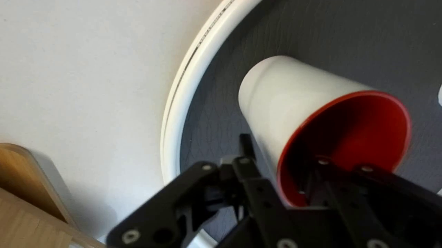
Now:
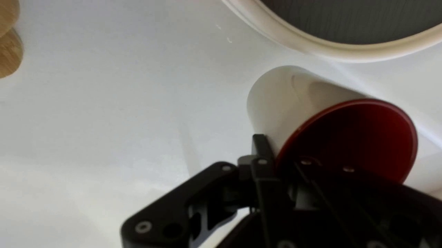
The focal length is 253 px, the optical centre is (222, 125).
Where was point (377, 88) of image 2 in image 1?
out of view
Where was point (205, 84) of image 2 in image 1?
out of view
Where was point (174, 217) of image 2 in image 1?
on the gripper
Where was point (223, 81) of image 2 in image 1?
out of view
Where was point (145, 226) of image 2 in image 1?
on the gripper
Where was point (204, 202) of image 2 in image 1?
on the gripper
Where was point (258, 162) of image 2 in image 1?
on the gripper
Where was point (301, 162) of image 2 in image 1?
on the gripper
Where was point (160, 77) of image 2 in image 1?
out of view
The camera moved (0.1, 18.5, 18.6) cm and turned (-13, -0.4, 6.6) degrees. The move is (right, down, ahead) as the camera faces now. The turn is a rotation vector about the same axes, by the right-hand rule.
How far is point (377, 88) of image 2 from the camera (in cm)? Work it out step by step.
Same point in image 1: out of view, so can't triangulate
Depth ≈ 33.2 cm
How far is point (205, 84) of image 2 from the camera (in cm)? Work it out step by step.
Same point in image 1: out of view, so can't triangulate
Depth ≈ 24.9 cm
